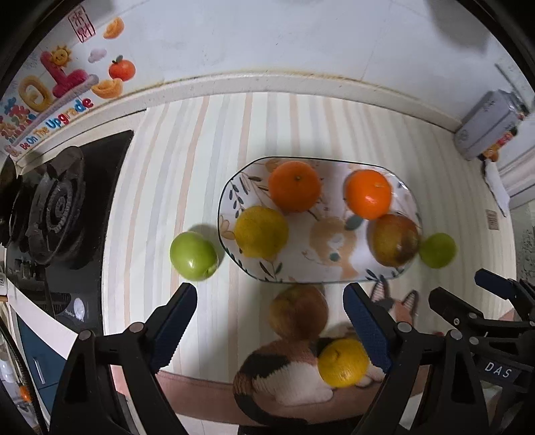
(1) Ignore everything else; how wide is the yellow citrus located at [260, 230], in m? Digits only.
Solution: 0.056
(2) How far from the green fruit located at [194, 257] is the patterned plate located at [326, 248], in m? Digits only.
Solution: 0.159
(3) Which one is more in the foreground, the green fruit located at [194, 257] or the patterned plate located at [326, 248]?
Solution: green fruit
